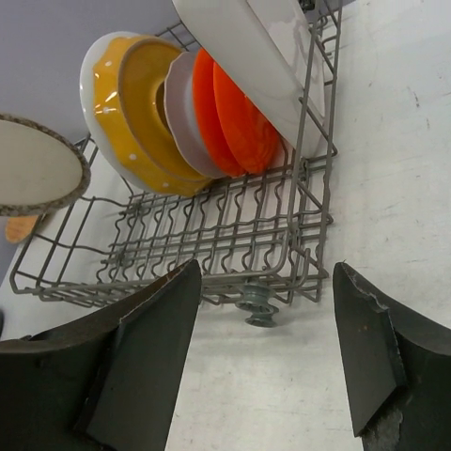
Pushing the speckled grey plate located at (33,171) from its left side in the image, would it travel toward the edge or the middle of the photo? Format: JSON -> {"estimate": "the middle"}
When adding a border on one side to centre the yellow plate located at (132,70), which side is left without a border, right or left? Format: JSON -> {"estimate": "right"}
